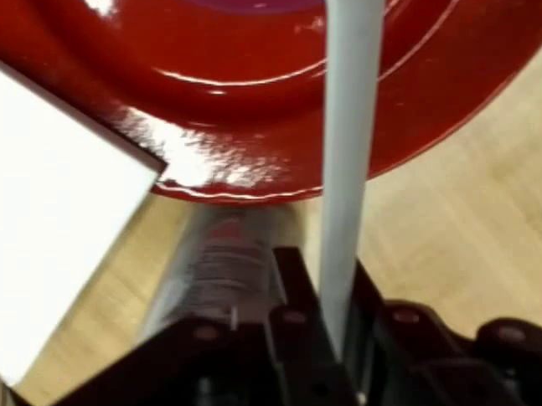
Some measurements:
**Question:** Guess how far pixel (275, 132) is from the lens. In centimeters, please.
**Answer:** 26.5cm

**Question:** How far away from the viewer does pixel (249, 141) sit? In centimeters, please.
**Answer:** 26.7cm

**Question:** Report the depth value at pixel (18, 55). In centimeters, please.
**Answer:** 25.5cm

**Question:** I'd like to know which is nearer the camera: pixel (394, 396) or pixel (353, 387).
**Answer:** pixel (353, 387)

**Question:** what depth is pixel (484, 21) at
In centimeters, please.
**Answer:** 23.7cm

